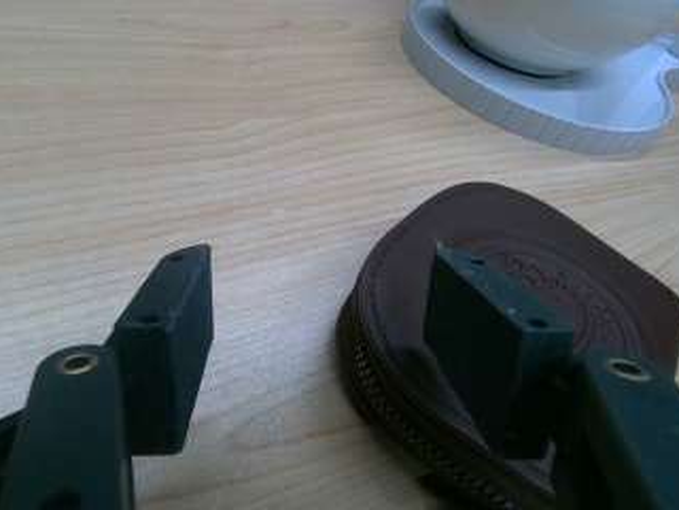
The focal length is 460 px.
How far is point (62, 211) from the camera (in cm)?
15.6
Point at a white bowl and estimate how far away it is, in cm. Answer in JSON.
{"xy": [548, 37], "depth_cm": 23.3}
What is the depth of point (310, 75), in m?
0.244
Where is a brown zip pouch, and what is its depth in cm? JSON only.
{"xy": [480, 217], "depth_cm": 15.5}
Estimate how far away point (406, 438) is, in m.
0.113
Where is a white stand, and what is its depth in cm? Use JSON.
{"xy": [595, 111], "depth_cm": 25.5}
